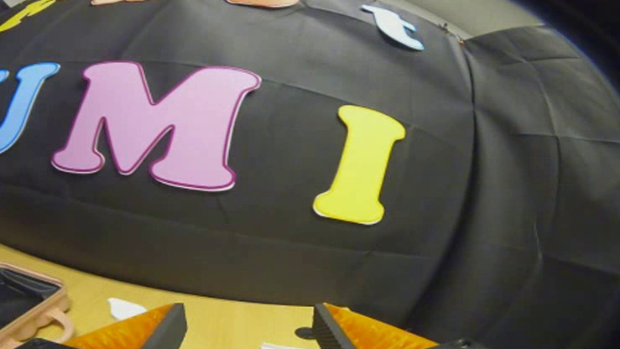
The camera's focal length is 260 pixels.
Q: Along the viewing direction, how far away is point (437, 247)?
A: Roughly 25.9 in.
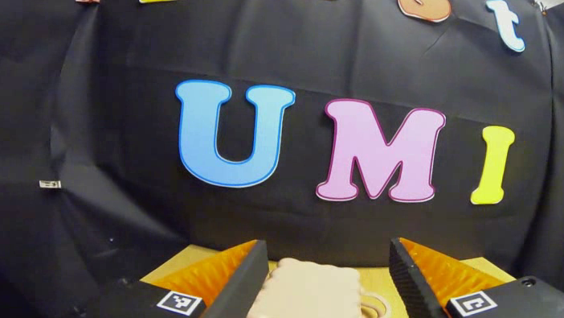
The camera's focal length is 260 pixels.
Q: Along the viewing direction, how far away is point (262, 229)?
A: Roughly 30.3 in.
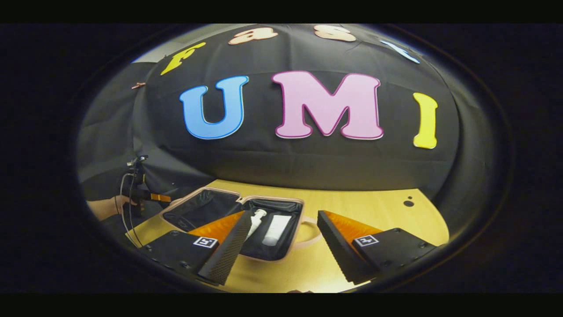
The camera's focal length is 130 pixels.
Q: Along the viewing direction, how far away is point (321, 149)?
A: Roughly 18.5 in.
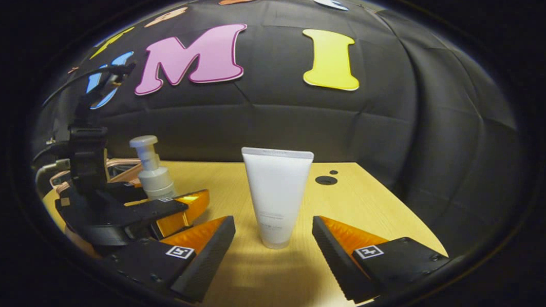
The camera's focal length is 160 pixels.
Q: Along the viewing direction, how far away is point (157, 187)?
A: Roughly 6.2 in.
